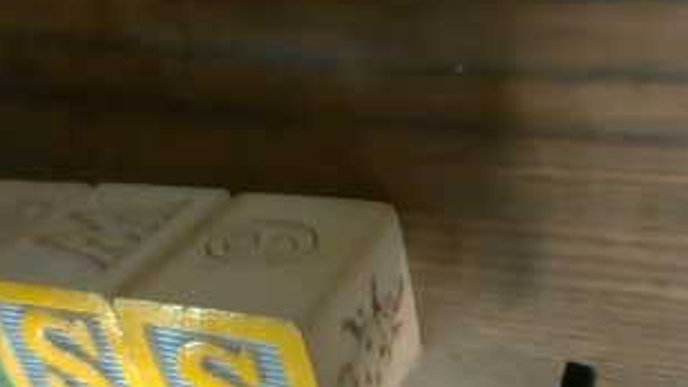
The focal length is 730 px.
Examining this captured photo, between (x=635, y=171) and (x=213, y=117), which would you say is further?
(x=213, y=117)

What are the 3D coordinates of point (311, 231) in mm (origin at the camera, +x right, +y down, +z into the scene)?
(-4, 6, 112)

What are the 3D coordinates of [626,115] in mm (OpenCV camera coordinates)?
(38, -10, 92)

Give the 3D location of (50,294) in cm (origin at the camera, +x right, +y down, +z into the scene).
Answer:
(-4.1, 1.4, 11.3)

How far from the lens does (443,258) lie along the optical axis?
11.7cm

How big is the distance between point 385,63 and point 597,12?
32mm

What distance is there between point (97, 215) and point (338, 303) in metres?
0.053

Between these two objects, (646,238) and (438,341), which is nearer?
(646,238)

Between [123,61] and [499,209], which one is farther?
[123,61]

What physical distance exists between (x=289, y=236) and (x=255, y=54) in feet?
0.093

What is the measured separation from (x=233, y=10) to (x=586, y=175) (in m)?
0.058

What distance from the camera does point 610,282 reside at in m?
0.105

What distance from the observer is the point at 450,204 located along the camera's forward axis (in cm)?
11.1

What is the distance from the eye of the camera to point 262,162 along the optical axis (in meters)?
0.125

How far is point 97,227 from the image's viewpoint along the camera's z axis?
12.8 centimetres

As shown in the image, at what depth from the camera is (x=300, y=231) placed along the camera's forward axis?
0.371ft

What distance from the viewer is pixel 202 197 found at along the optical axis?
13.0 cm

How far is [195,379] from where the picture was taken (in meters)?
0.106

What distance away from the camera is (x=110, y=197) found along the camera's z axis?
13.7 centimetres

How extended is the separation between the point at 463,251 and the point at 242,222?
0.035 meters

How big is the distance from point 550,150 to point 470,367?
0.151ft
